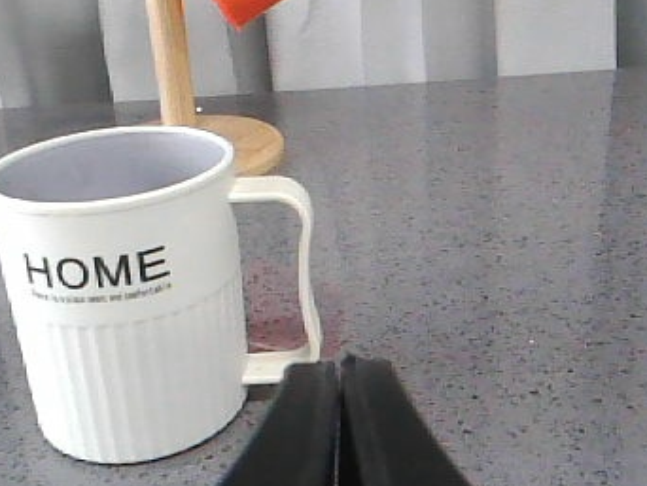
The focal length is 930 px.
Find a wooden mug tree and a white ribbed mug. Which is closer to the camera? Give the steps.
Wooden mug tree: pixel (258, 142), depth: about 61.2 cm
White ribbed mug: pixel (116, 235), depth: about 28.5 cm
Compare the depths: 28.5 < 61.2
Closer to the camera: white ribbed mug
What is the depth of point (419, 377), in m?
0.361
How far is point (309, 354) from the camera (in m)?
0.370
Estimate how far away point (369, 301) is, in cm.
42.1
